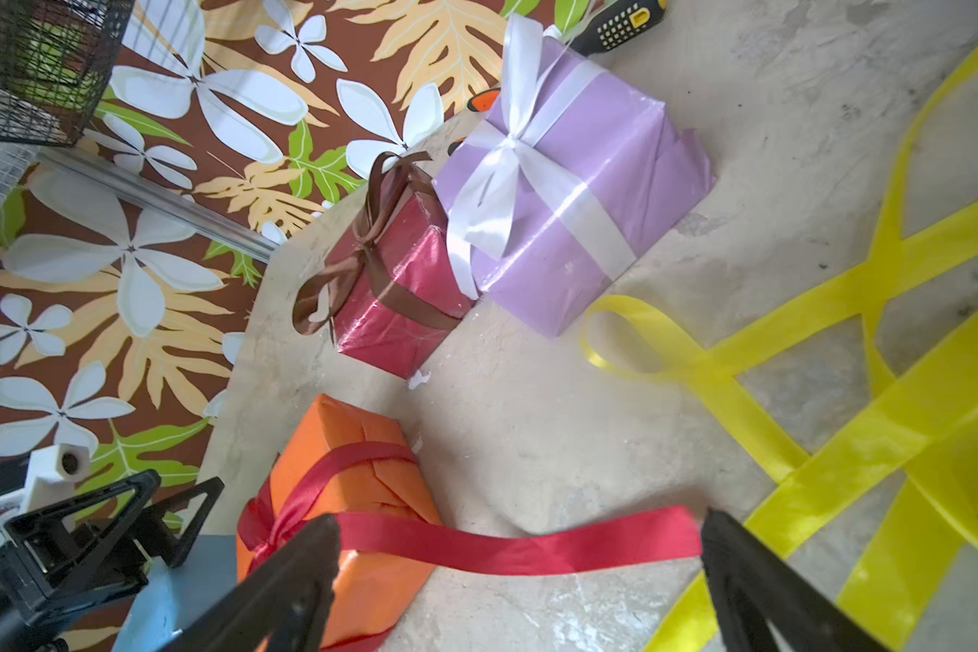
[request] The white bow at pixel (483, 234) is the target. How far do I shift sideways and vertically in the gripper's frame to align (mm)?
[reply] 20 mm left, 43 mm up
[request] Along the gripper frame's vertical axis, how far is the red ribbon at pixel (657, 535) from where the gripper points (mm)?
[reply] 86 mm down
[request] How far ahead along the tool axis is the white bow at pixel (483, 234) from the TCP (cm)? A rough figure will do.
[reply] 12 cm
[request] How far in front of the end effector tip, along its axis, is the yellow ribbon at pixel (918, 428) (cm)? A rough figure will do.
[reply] 5 cm
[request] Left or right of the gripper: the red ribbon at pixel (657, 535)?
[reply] right
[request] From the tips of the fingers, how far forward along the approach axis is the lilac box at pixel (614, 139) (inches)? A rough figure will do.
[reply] 6 in
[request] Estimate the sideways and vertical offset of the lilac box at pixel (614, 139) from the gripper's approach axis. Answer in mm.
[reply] 47 mm right, 84 mm up
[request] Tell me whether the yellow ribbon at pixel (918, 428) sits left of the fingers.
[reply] no
